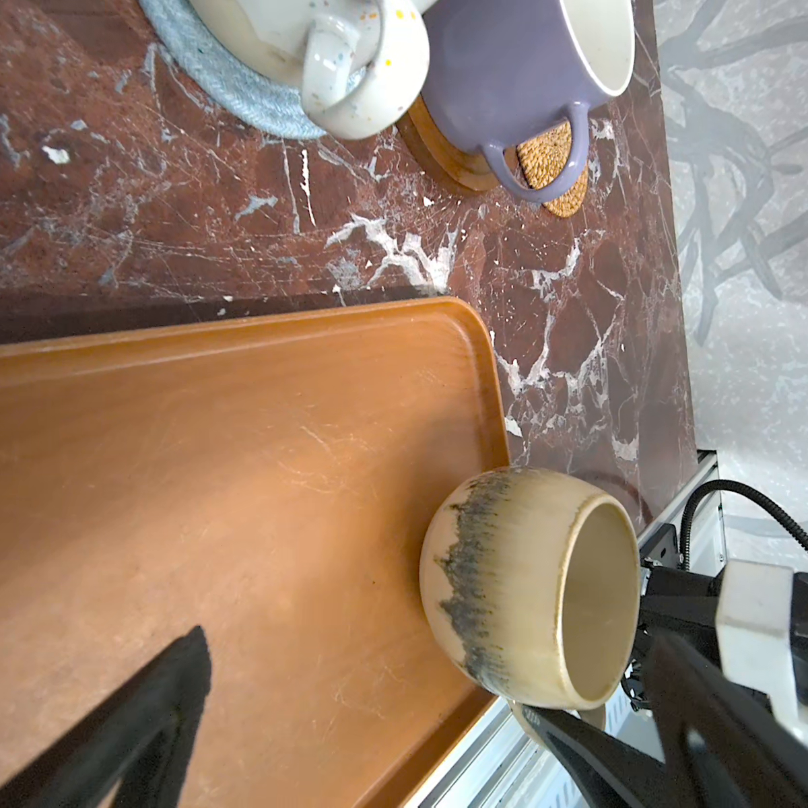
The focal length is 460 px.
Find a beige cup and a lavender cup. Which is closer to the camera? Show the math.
Beige cup: at (529, 559), depth ≈ 18.3 cm
Lavender cup: at (529, 62), depth ≈ 21.0 cm
Depths: 18.3 < 21.0
Closer: beige cup
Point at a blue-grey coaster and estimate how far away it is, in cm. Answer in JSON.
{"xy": [255, 99], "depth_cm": 18.8}
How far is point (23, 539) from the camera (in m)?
0.135
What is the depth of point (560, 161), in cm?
36.5
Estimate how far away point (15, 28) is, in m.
0.141
